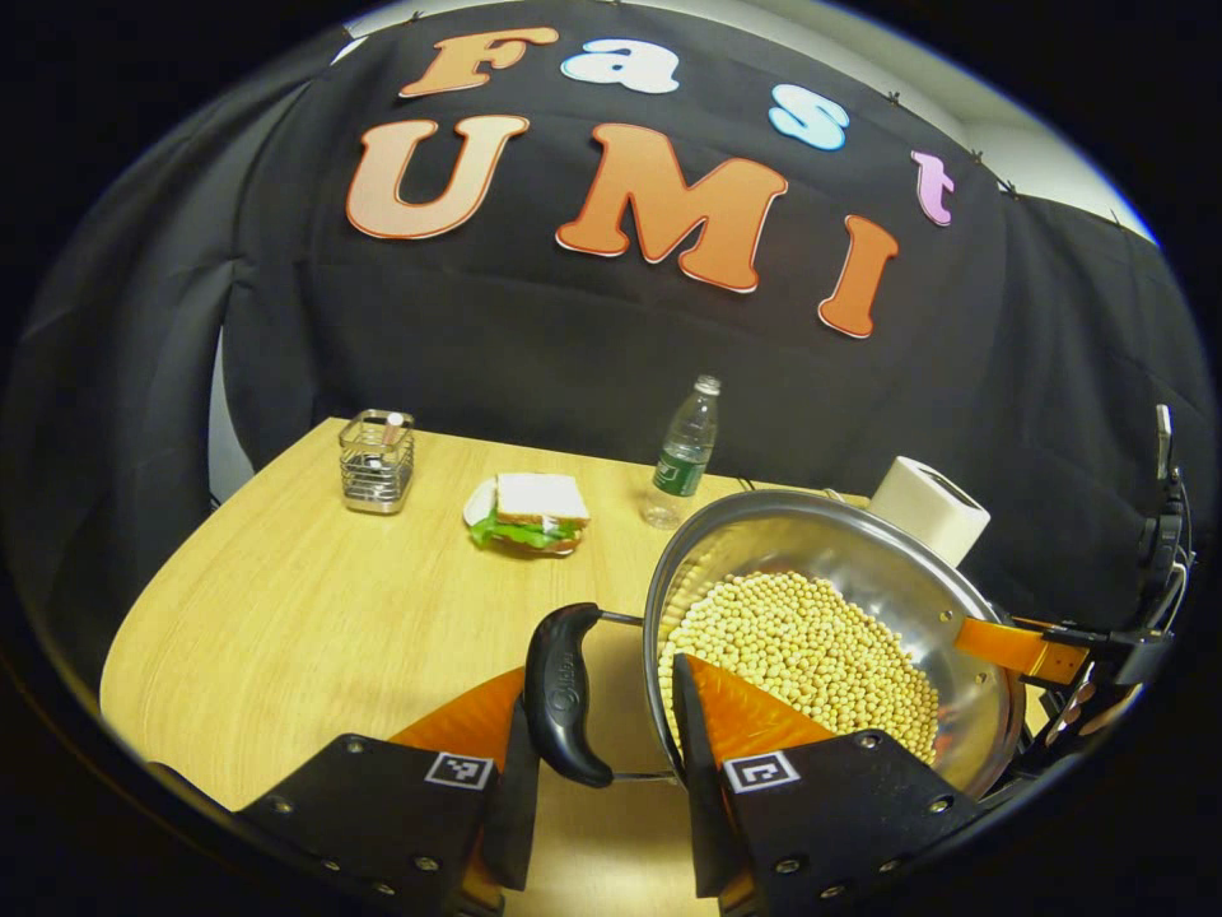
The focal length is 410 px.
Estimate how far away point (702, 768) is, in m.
0.071
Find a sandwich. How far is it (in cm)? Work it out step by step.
Location: (535, 517)
Opposite edges: (489, 507), (589, 517)
Size in pixels = √((589 - 489)² + (517 - 507)²) = 100 px
Physical size ≈ 11.1 cm
Distance = focal length × physical size / size in pixels = 410 × 11.1 / 100 = 45.5 cm
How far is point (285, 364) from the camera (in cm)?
61.7
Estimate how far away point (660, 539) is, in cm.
52.4
